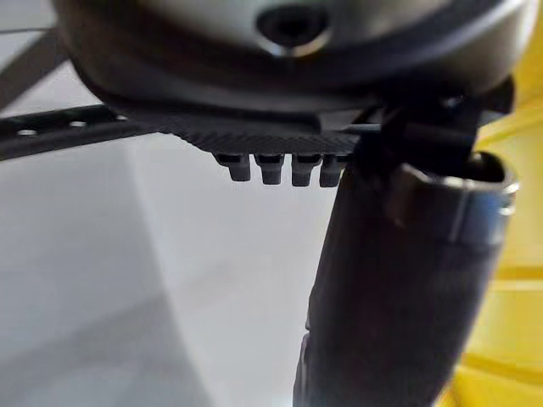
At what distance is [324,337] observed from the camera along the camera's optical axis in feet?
0.21

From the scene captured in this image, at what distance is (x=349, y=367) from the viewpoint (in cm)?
6.1

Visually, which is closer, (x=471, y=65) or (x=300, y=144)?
(x=471, y=65)

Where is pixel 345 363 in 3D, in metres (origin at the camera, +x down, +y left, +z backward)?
(0.035, -0.015, -0.061)

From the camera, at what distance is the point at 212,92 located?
0.141ft

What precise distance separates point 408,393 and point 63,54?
0.34m

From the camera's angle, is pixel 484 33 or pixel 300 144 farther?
pixel 300 144

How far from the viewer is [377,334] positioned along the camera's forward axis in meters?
0.05

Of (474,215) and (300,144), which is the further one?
(300,144)

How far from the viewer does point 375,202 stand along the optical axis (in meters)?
0.05

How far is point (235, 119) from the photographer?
4.9cm

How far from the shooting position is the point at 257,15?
0.04 m

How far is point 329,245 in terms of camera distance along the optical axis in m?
0.06

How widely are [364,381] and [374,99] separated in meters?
0.06

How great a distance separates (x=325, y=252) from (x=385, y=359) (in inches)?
1.04

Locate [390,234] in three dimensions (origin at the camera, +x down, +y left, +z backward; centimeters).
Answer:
(0.3, -2.0, -4.7)

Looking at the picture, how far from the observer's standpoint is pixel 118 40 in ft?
0.12

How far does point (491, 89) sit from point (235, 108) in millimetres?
44

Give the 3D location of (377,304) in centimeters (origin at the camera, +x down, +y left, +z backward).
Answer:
(1.8, -2.0, -5.2)

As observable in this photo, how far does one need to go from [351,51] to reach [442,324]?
2.04 inches
